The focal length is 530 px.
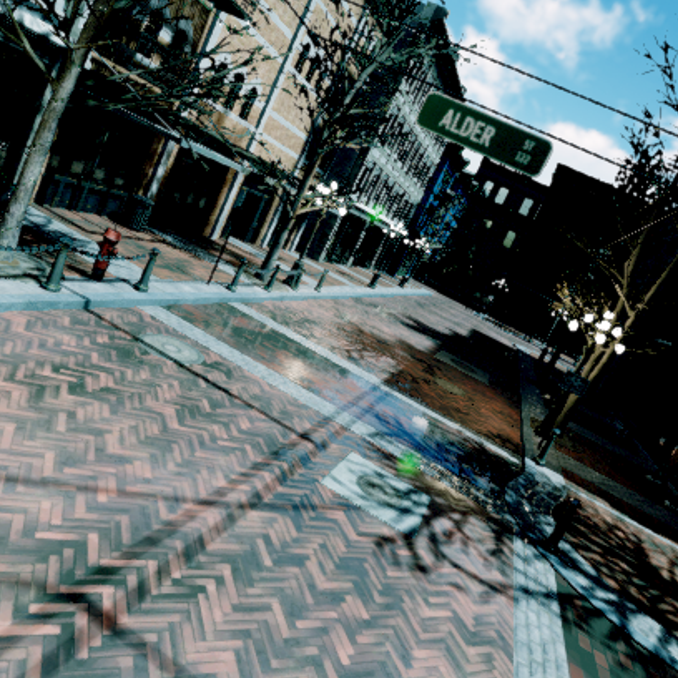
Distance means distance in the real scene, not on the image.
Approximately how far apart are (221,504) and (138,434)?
4.34 feet

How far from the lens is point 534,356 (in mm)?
32841

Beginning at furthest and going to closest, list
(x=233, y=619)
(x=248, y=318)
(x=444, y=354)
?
1. (x=444, y=354)
2. (x=248, y=318)
3. (x=233, y=619)

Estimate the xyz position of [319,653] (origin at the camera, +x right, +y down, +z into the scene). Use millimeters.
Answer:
(-128, 2486, 4332)

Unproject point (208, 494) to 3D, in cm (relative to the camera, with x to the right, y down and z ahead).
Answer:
(-131, 159, 568)

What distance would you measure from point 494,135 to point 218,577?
5.67 metres

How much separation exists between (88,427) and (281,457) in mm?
2275

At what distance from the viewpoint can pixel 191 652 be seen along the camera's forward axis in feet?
12.8

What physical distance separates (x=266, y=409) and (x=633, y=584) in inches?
246

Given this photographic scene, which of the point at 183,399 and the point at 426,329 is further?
the point at 426,329

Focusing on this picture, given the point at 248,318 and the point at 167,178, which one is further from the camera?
the point at 167,178

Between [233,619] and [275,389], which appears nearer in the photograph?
[233,619]

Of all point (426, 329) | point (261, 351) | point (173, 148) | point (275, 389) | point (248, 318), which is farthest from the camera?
point (426, 329)

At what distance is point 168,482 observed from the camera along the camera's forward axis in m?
5.59

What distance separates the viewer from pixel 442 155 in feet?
131

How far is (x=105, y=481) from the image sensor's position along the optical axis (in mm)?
5228

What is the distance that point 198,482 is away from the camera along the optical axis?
5.79 meters

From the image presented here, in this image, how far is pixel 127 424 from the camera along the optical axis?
6.26 meters

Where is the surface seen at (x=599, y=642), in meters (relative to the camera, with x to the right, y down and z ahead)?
(3.05, 3.54, 6.06)

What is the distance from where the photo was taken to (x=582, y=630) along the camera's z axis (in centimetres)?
615

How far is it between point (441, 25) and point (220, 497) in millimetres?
26806

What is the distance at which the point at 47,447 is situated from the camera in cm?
534

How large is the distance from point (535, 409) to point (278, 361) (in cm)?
990
